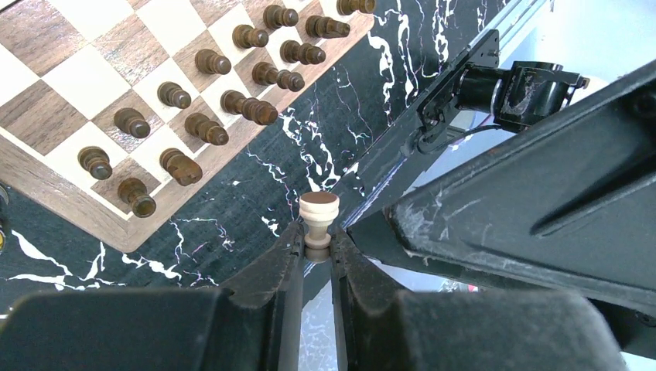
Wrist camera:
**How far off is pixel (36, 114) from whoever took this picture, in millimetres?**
176 millimetres

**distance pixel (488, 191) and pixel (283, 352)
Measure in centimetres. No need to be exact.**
6 centimetres

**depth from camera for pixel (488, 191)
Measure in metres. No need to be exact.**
0.08 metres

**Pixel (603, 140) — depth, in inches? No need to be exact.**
3 inches

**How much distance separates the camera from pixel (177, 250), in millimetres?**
290 millimetres

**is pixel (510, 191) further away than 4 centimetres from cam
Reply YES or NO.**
YES

